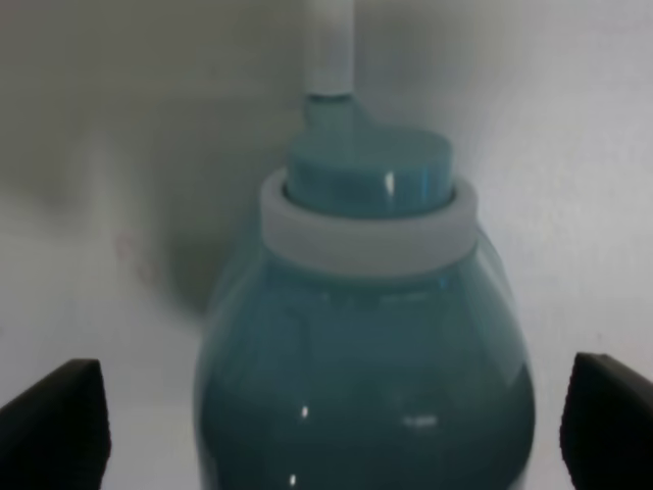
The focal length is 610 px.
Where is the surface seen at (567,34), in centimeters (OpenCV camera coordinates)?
(5.7, -5.0, 14.5)

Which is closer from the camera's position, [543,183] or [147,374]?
[543,183]

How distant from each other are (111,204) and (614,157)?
132mm

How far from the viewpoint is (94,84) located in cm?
15.6

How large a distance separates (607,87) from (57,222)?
0.147 metres

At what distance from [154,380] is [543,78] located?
13.9 centimetres

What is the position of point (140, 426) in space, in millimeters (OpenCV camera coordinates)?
(-59, 57, 198)

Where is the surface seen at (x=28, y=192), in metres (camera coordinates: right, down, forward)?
(-0.080, -0.015, 0.168)

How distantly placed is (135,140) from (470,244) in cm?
9.1

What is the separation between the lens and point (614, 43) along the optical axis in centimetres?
14.5

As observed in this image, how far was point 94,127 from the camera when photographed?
0.160 metres

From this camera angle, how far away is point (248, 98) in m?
0.155

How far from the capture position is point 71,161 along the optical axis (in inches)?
6.45

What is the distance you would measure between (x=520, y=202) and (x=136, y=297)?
11.1 centimetres

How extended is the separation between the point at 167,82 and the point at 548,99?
94 millimetres

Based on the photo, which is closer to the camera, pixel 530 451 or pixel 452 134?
pixel 452 134

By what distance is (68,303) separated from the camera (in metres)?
0.181

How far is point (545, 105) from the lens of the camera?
152 mm

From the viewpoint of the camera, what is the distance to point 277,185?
0.154m

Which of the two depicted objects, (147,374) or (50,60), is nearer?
(50,60)

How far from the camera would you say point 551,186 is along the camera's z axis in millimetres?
160
